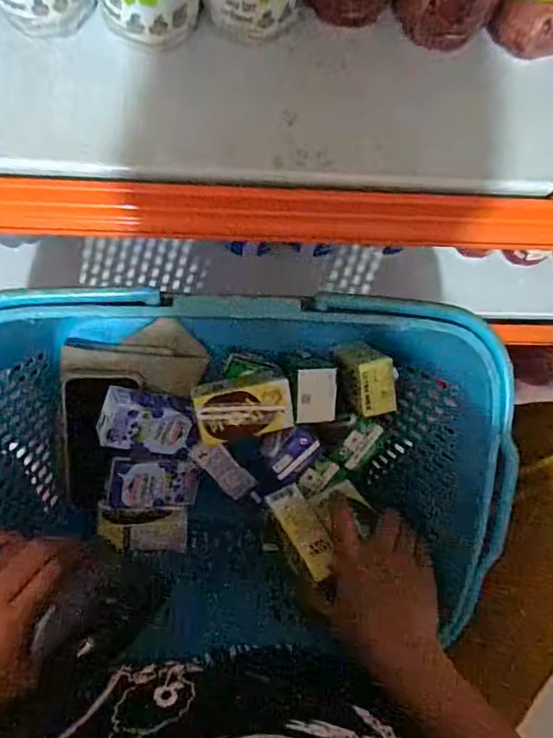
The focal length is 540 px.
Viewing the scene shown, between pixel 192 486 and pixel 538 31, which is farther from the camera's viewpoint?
pixel 192 486

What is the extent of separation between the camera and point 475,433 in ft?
1.321

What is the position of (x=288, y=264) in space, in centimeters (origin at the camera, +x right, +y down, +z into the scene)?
(0.9, -10.1, 54.2)

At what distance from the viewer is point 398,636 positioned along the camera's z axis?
15.94 inches

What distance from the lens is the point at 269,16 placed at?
0.950 feet

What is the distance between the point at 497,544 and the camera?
15.78 inches

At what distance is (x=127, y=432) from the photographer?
0.480 m

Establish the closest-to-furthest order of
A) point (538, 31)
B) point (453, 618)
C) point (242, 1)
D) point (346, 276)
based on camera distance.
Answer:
1. point (242, 1)
2. point (538, 31)
3. point (453, 618)
4. point (346, 276)

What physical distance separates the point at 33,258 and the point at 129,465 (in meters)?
0.221

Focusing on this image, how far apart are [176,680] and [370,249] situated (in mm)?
436

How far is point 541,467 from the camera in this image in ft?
1.613

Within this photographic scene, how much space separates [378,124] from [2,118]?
223mm

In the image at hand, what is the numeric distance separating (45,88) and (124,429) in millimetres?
274

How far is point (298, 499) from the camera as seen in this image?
0.479m

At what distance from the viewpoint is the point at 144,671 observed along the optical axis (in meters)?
0.309

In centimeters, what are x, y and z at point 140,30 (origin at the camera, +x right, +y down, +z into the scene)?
(-7.0, -16.8, 28.0)

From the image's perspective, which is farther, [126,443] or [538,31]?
[126,443]

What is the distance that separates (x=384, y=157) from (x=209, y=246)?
0.731 ft

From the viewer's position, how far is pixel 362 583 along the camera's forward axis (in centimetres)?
43.4

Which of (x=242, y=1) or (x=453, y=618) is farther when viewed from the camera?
(x=453, y=618)

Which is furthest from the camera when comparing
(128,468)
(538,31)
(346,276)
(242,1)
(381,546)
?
(346,276)

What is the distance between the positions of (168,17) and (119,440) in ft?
1.063

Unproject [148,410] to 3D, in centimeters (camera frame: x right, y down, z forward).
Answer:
(-11.9, 4.0, 48.4)
